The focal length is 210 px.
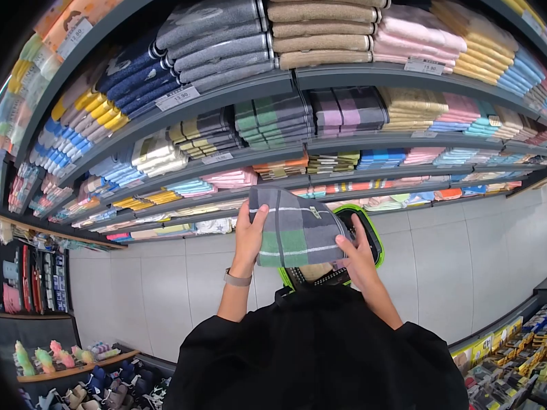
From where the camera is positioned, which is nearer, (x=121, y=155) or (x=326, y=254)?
(x=326, y=254)

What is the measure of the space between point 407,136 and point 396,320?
0.563 m

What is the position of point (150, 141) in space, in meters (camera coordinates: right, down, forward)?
(-0.409, -0.213, 0.586)

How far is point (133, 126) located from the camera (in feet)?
1.389

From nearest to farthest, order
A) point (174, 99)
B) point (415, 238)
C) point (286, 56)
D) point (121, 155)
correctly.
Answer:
point (286, 56), point (174, 99), point (121, 155), point (415, 238)

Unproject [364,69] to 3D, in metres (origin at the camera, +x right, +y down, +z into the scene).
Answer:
(0.167, -0.267, 0.313)

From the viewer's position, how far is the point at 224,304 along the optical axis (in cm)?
38.9

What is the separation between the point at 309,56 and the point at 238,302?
0.496 metres

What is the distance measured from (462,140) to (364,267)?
694 mm

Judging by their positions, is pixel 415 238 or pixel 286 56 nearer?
pixel 286 56

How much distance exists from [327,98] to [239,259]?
469mm

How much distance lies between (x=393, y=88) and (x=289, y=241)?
466mm

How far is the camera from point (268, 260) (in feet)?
1.284

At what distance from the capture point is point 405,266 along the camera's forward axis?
1265 millimetres

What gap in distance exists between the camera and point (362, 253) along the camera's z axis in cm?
35.6

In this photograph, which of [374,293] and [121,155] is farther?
[121,155]

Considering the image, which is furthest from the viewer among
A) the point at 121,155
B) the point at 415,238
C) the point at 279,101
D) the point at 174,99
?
the point at 415,238

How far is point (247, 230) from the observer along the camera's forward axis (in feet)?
1.310

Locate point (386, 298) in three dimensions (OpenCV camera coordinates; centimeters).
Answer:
(21.6, 18.0, 33.2)

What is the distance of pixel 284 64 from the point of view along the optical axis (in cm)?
32.3

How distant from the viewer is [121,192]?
738mm

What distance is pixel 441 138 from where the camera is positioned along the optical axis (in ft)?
1.747

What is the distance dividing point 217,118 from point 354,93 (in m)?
0.382
